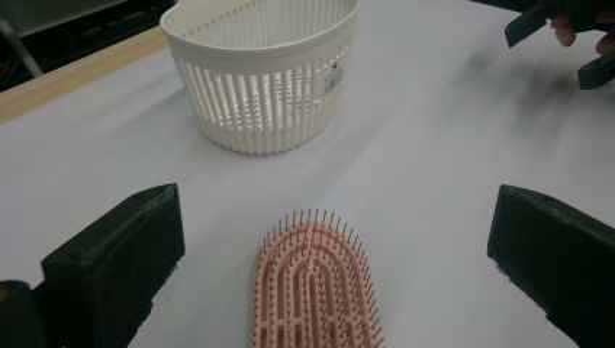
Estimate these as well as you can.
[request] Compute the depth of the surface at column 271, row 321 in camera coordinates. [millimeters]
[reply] 180 millimeters
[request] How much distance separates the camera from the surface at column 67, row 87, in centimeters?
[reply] 35.0 centimeters
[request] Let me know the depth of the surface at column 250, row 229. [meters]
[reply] 0.228 meters
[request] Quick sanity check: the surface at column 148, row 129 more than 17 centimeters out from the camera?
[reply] yes
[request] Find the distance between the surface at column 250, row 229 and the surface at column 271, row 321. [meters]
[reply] 0.069 meters
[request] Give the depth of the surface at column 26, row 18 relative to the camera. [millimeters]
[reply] 1315 millimeters
